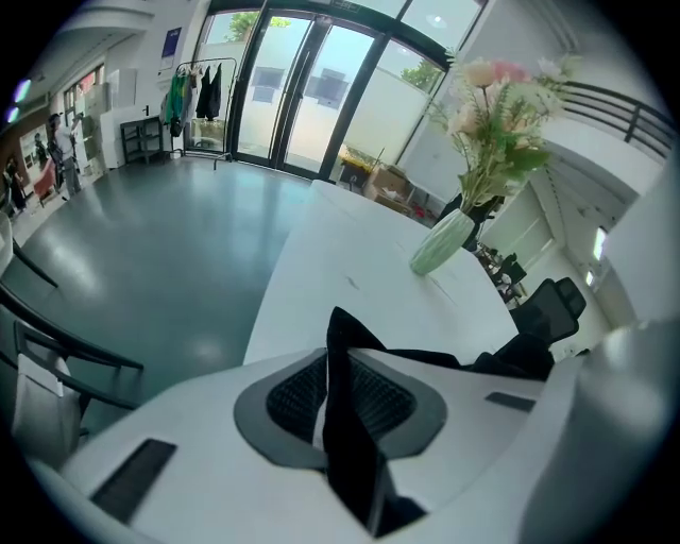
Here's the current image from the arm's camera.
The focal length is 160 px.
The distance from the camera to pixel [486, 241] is 9.9 feet.
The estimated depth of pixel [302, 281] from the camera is 0.6 feet.
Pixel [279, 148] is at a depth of 6.6 feet.
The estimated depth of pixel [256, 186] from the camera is 5.9 feet.
